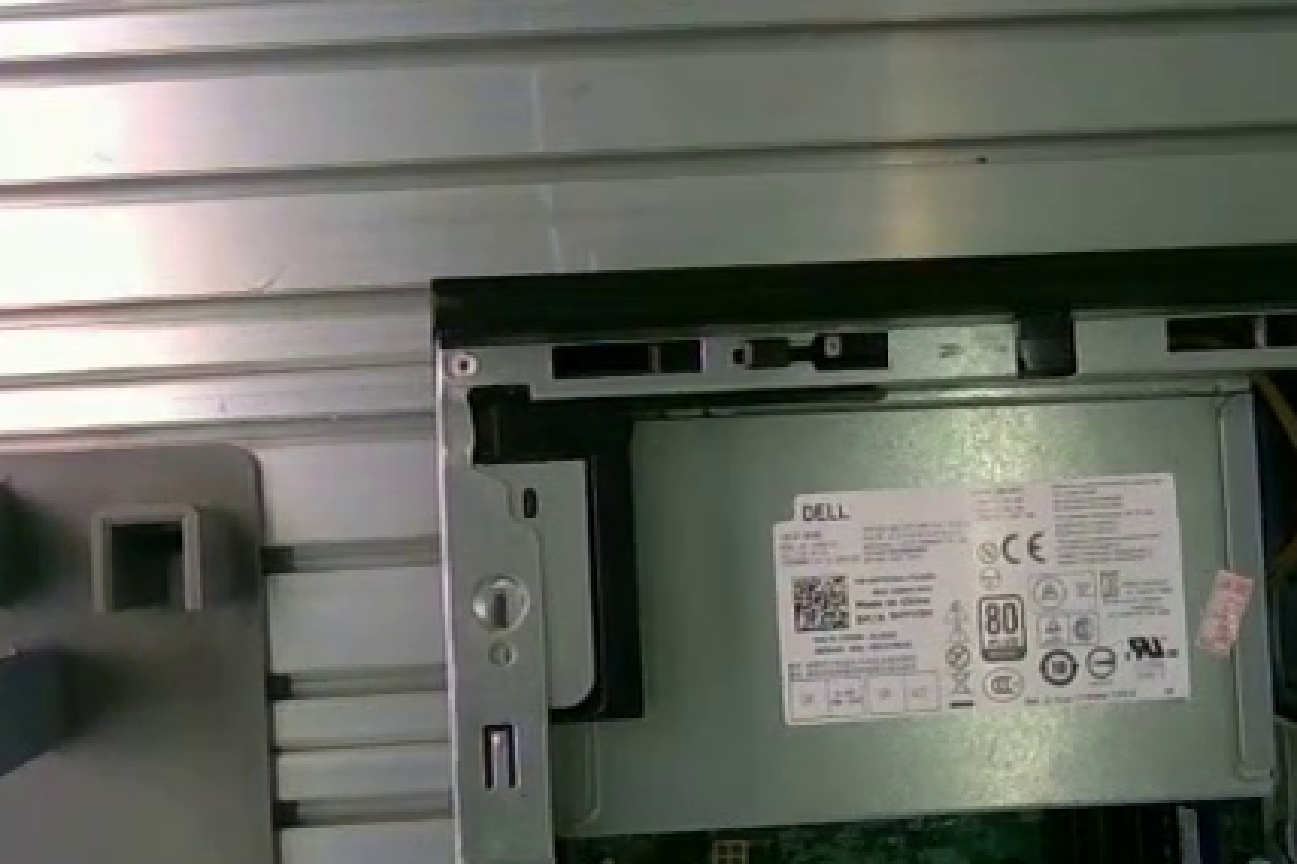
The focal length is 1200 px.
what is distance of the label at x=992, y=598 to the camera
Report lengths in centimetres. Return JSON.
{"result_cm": 22}
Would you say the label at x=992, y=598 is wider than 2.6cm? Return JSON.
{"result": true}
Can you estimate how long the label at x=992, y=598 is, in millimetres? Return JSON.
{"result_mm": 76}
